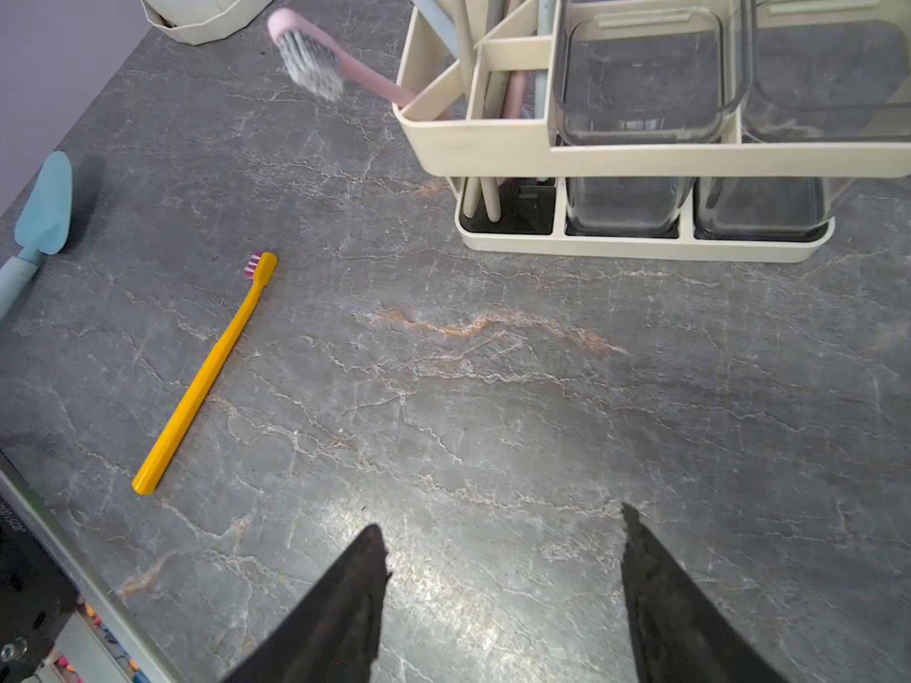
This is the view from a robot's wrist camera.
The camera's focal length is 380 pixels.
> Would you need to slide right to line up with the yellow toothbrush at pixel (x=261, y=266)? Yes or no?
No.
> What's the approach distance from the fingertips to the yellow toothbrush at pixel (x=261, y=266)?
9 inches.
